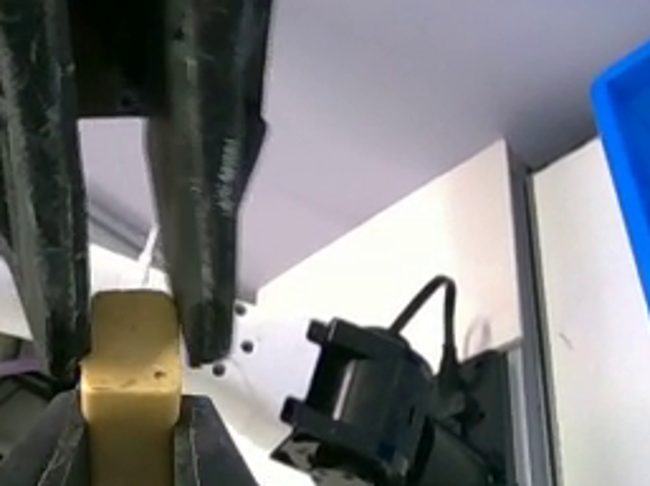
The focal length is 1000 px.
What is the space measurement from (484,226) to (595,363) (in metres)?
0.162

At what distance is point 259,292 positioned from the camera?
3.023 feet

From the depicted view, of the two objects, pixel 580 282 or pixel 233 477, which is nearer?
pixel 233 477

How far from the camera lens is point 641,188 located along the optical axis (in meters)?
0.540

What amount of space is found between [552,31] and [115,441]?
0.641m

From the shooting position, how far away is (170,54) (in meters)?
0.148

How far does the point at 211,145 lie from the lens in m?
0.138

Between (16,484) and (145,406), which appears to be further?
(145,406)

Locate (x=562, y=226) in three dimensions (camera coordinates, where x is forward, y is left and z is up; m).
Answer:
(0.694, -0.156, 0.010)

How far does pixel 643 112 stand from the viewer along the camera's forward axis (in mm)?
615

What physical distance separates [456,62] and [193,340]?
0.623 metres

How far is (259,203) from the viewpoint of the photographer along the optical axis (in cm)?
85.0

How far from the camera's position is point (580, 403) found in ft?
1.950

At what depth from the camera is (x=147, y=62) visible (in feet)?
0.591

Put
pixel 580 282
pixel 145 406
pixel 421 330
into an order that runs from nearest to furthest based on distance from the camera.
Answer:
1. pixel 145 406
2. pixel 580 282
3. pixel 421 330

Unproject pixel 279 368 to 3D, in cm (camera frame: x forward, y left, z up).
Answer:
(51.0, 2.4, -6.4)

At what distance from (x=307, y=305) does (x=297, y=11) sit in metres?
0.253

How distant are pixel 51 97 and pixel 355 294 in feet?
2.222

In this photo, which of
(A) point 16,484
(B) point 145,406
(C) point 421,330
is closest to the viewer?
(A) point 16,484

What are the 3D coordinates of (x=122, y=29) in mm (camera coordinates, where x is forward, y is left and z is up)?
(183, 38, 40)

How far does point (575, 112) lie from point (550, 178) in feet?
0.199

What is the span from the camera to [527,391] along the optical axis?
620 millimetres
